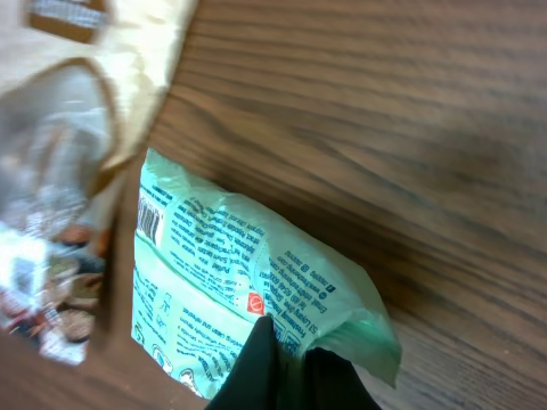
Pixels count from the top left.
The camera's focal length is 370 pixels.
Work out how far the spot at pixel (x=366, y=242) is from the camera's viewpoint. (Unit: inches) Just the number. 6
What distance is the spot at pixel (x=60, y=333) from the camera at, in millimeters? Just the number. 201
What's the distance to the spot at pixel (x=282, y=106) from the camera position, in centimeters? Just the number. 16
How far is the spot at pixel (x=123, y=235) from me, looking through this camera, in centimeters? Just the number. 21
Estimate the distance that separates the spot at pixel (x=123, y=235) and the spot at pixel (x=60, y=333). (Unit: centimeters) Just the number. 6
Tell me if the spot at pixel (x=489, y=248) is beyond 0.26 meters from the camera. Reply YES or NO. NO
